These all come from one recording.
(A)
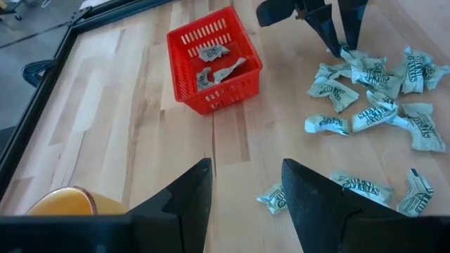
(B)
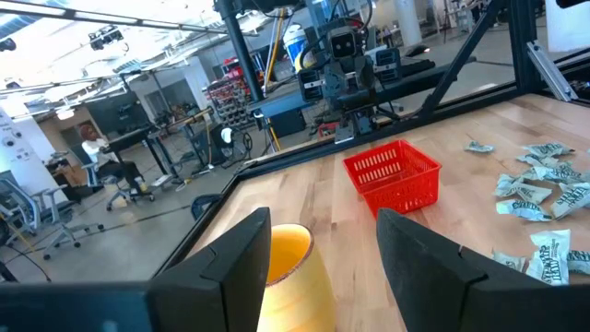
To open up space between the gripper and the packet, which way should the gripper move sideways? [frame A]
left
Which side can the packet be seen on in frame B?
right
